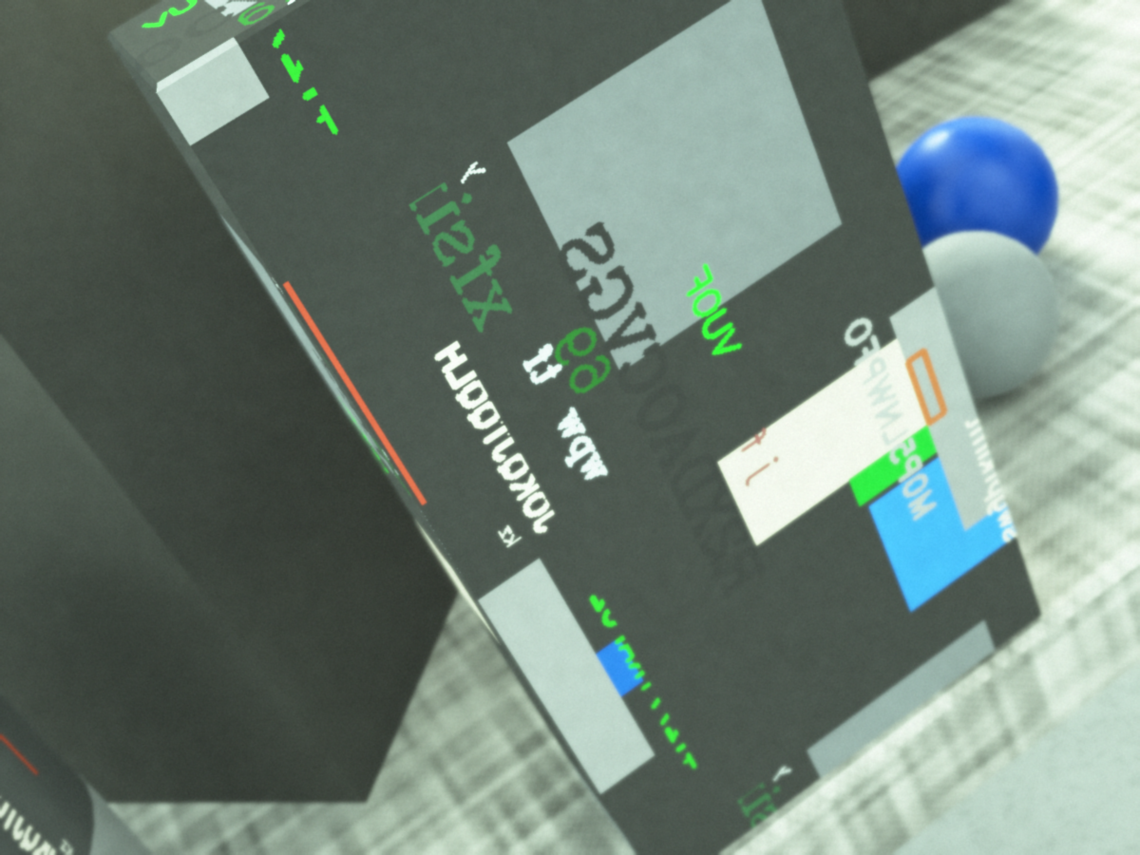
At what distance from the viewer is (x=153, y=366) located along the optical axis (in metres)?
0.305

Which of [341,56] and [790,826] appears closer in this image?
[341,56]

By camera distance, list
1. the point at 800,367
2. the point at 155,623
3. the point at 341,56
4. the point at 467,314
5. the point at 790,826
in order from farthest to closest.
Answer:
1. the point at 155,623
2. the point at 790,826
3. the point at 800,367
4. the point at 467,314
5. the point at 341,56

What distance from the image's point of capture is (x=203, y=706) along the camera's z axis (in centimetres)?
34.0

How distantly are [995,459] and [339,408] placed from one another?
15.4cm

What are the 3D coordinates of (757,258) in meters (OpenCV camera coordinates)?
(0.030, -0.027, 0.245)

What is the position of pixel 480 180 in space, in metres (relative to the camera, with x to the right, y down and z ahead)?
(-0.013, -0.036, 0.218)

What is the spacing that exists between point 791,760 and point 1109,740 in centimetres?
102.2

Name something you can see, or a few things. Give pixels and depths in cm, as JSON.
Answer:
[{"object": "ball", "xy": [980, 182], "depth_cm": 37.4}]

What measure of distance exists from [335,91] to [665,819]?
154 mm

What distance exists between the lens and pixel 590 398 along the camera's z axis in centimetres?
24.2

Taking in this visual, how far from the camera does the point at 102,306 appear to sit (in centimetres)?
29.4

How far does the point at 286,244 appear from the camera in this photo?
0.210m

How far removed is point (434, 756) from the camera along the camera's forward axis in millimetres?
352

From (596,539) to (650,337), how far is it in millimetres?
36

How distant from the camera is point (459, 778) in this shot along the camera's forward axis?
0.343 meters

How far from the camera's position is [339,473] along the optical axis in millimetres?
355

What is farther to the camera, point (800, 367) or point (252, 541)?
point (252, 541)
